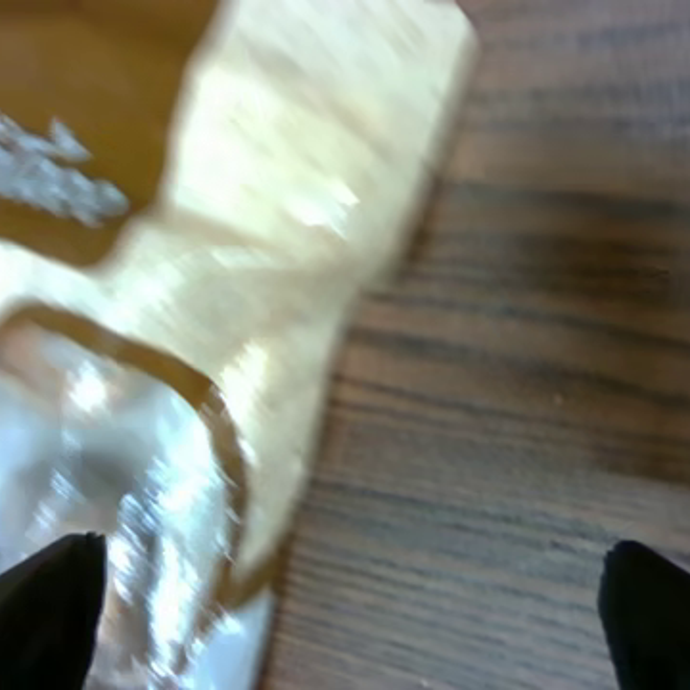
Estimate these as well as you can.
is the gripper right of the packet at <138, 163>
yes
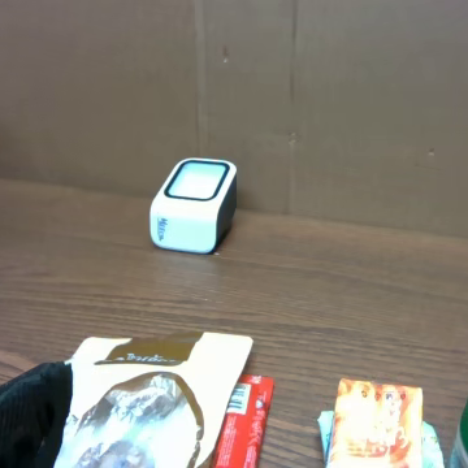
is the gripper right of the thin red packet at <245, 423>
yes
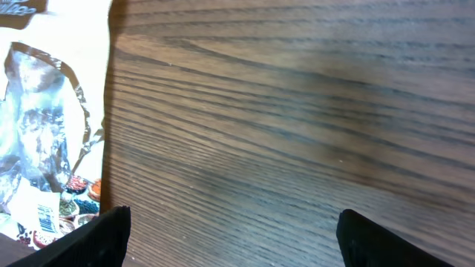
is the gripper right of the packet at <53, 37>
yes
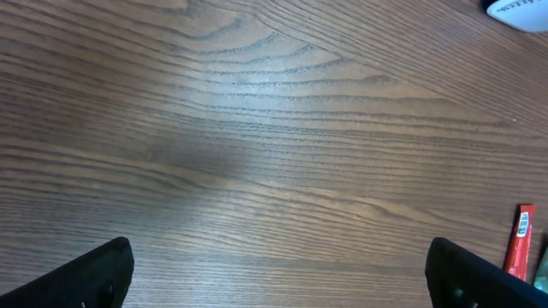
is the gripper right of the thin red packet at <520, 240>
no
